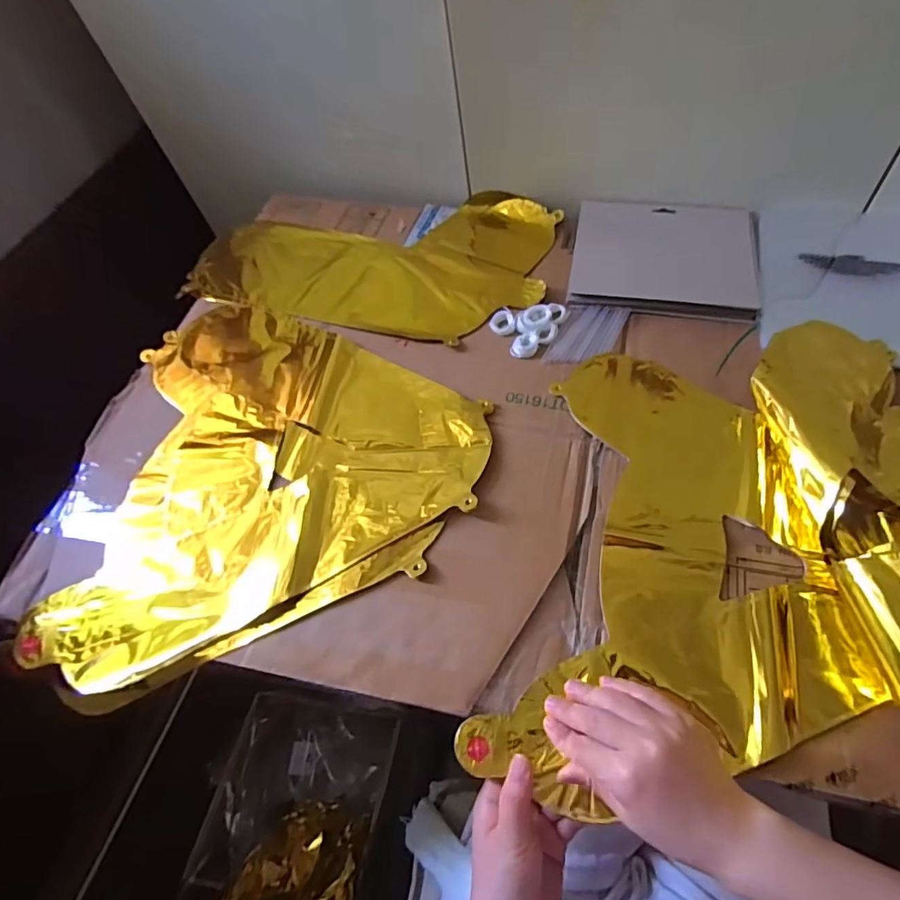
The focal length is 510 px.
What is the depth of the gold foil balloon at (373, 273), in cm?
60.7
